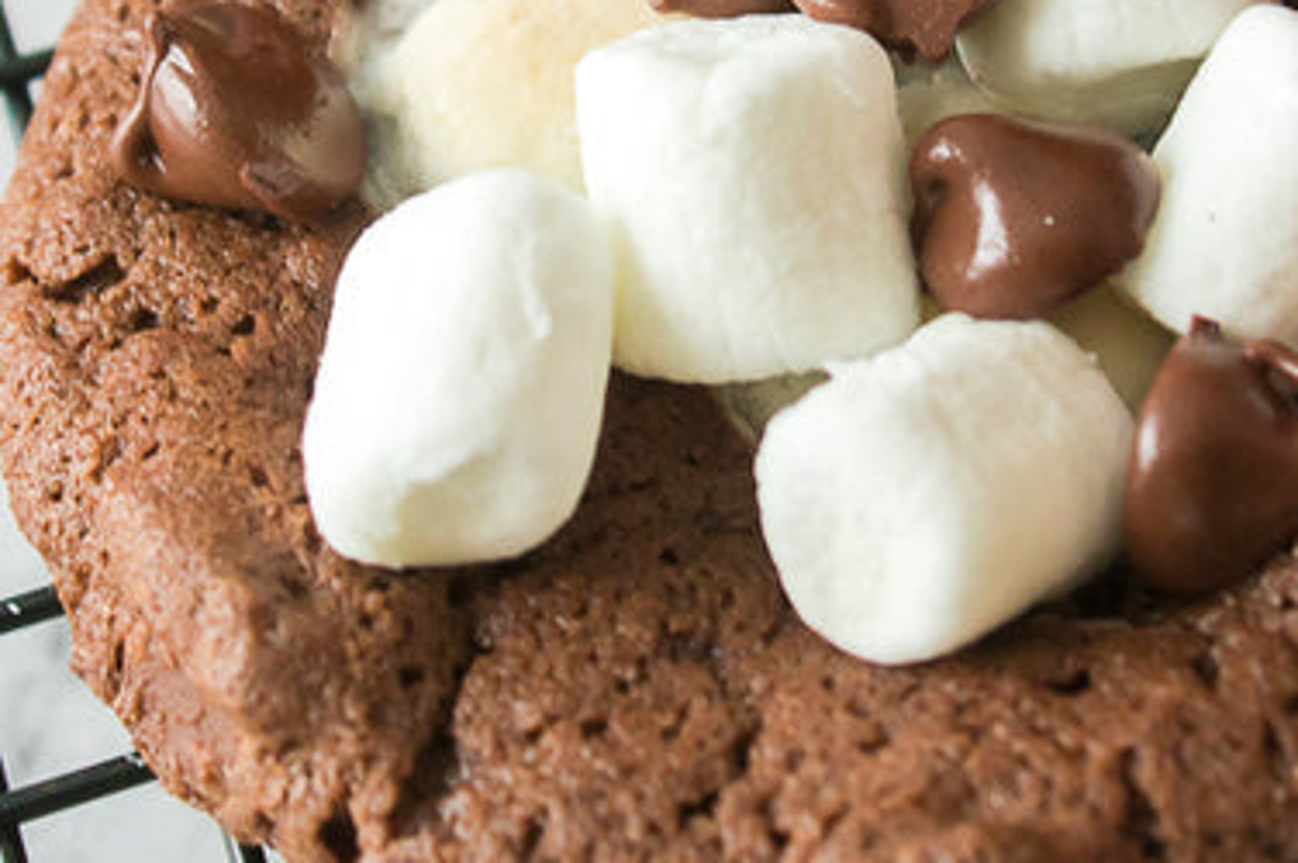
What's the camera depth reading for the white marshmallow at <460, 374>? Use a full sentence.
The camera is separated from the white marshmallow at <460, 374> by 7.1 inches.

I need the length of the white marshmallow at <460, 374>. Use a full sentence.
Lengthwise, the white marshmallow at <460, 374> comes in at around 0.6 inches.

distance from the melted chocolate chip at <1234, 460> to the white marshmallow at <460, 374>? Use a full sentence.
The estimated distance from the white marshmallow at <460, 374> to the melted chocolate chip at <1234, 460> is 1.2 inches.

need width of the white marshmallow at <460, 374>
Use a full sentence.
The span of the white marshmallow at <460, 374> from edge to edge is 0.4 inches.

